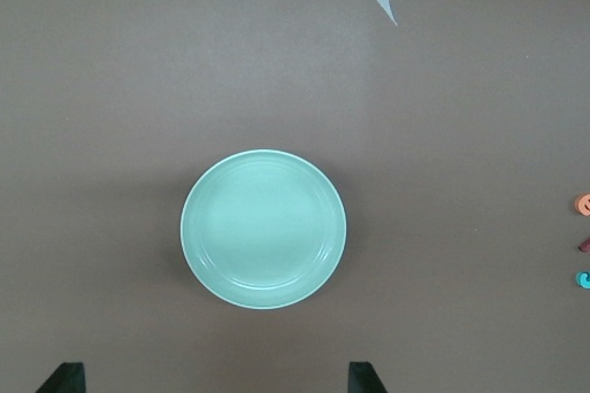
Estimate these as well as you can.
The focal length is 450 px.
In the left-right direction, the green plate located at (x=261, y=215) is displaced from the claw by 1.1 inches right.
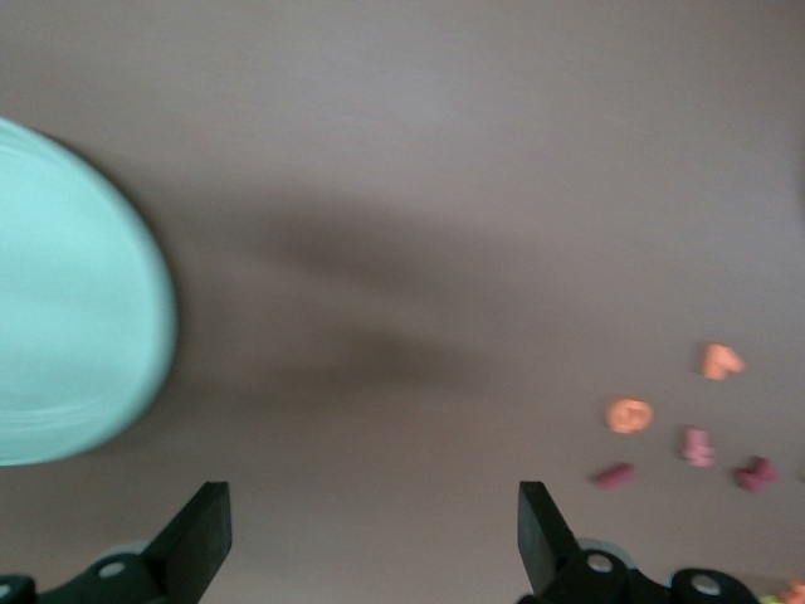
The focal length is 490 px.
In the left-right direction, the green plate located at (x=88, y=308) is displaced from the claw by 6.8 inches left.
